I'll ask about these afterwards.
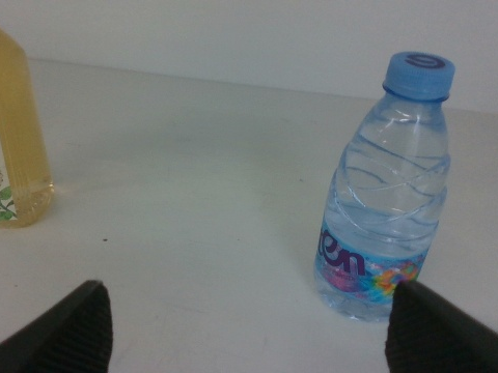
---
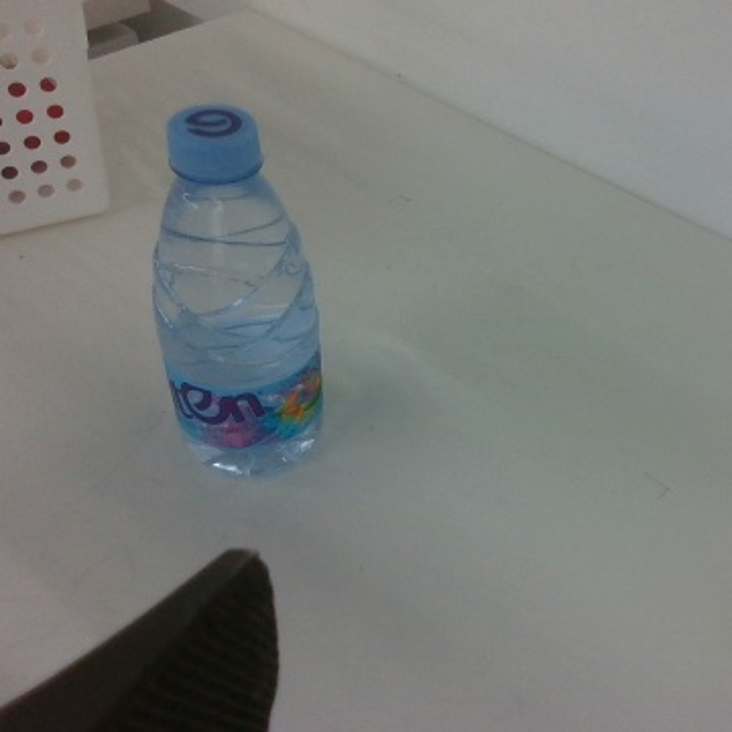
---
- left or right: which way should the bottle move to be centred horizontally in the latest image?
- Right
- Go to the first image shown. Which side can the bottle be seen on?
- Right
